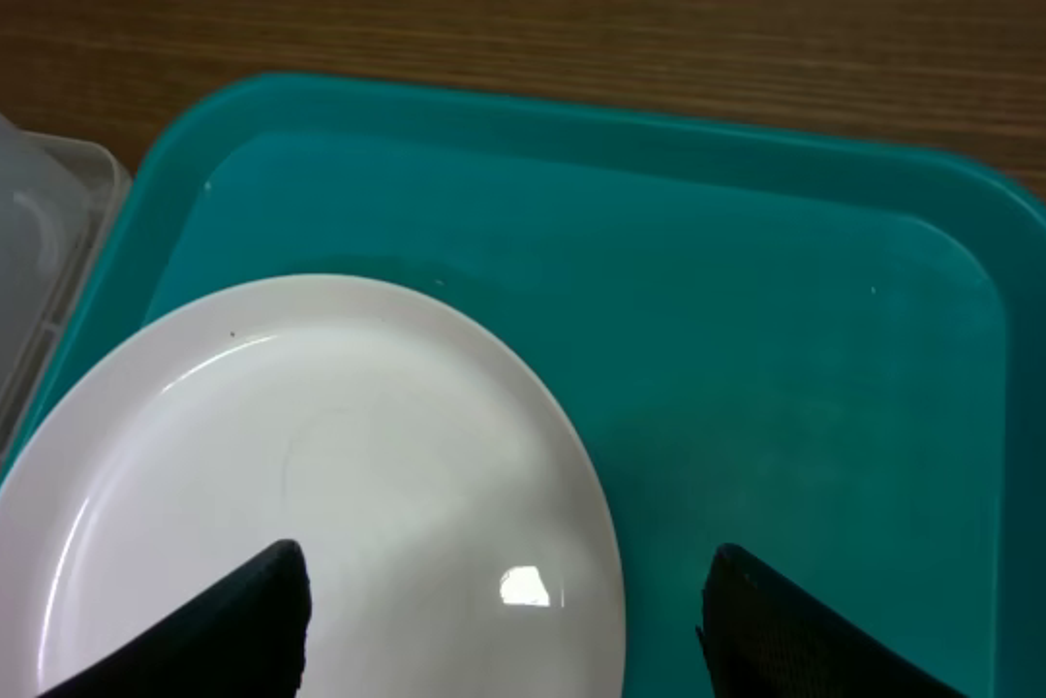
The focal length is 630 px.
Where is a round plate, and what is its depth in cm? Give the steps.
Position in the image: (312, 413)
Opposite edges: (2, 486), (597, 486)
Size in the image = 597 - 2 = 595 px
Physical size ≈ 17.3 cm
Distance from the camera = focal length × physical size / size in the image = 630 × 17.3 / 595 = 18.3 cm
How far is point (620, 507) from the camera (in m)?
0.183
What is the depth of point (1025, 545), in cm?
16.2
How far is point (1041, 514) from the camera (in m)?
0.161
